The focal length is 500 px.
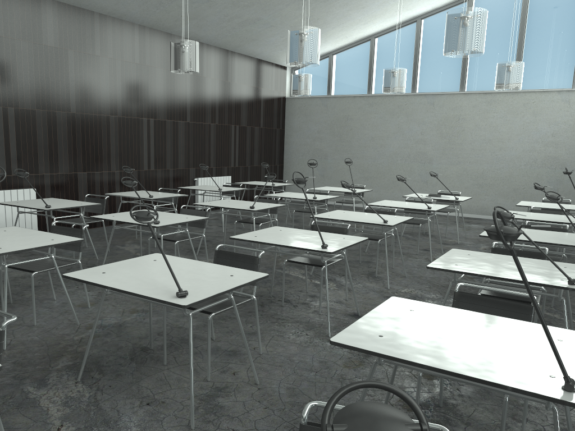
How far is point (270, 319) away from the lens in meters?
3.99

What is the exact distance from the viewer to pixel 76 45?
7241 millimetres

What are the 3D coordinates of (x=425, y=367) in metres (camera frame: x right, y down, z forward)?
(0.48, 0.52, 1.72)

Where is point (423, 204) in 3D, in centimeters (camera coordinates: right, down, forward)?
(179, -14, 658)

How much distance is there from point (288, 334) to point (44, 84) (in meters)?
5.35

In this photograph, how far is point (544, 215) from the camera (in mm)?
5833

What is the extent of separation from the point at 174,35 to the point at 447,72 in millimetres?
5621

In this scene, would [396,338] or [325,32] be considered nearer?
[396,338]

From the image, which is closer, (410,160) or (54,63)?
(54,63)

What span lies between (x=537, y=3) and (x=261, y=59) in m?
5.64

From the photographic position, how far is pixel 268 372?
3076 mm

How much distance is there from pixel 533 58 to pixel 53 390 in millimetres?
10004

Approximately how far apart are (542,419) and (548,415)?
7 cm

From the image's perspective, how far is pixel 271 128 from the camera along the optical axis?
38.8 feet

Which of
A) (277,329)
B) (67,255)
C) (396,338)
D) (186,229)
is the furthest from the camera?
(67,255)

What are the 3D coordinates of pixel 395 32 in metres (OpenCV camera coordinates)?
(2.38, -4.04, 10.98)

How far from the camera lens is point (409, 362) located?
1.75 metres

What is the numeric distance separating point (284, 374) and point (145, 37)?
22.9 feet

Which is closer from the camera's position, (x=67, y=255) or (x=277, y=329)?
(x=277, y=329)

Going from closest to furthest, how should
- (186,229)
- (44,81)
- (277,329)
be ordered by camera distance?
(277,329) < (186,229) < (44,81)

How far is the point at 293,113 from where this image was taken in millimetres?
12166

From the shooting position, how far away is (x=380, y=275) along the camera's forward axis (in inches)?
214

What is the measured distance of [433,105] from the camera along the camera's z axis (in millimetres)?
10441
